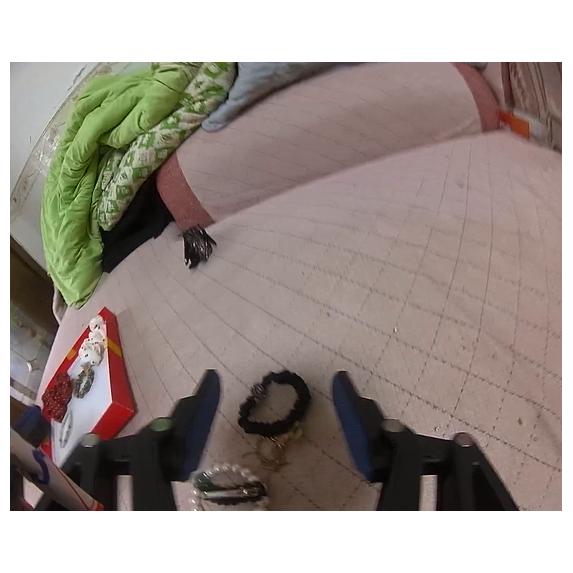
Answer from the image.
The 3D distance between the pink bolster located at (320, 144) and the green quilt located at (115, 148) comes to 19.6 inches.
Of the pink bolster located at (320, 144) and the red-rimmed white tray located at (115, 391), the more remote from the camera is the pink bolster.
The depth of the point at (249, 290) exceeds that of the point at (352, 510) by 7.1 inches.
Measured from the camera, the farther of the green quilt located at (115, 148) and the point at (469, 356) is the green quilt located at (115, 148).
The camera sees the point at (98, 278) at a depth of 21.7 inches.
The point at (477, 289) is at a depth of 6.8 inches.
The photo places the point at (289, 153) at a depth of 16.5 inches.
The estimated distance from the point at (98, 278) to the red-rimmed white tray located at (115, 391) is 18.7 inches.
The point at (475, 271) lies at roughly 7.2 inches from the camera.
